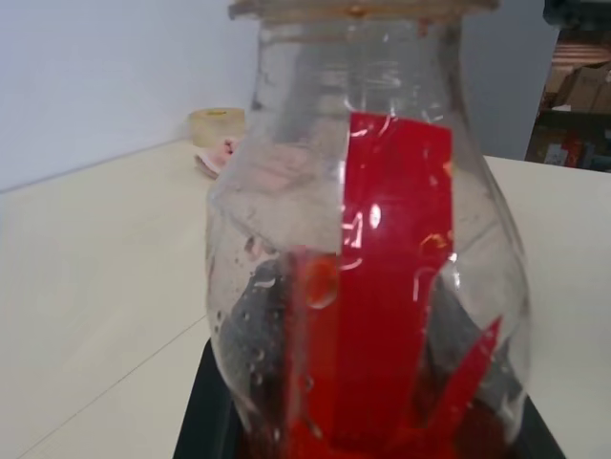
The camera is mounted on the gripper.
- Work out how far the point at (551, 441) is from the camera's viewpoint.
[A] 0.065 metres [B] 0.104 metres
- [A] 0.065 metres
- Hey, which is nearer the camera, the point at (14, 185) or the point at (117, 369)?
[A] the point at (14, 185) [B] the point at (117, 369)
- [B] the point at (117, 369)
- Which lies at a shorter distance from the camera: the point at (24, 196) or the point at (193, 421)?
[A] the point at (24, 196) [B] the point at (193, 421)
- [B] the point at (193, 421)
- Are the camera and the point at (119, 446) separated by more than 0.097 metres?
[A] No [B] Yes
- [B] Yes
- Less than 0.09 metres from the camera: is that where the point at (112, 380) is?
[A] Yes [B] No
- [B] No
- Estimate the real-world distance between the point at (119, 446) and the point at (14, 185).
[A] 0.299 metres [B] 0.467 metres [C] 0.192 metres
- [B] 0.467 metres
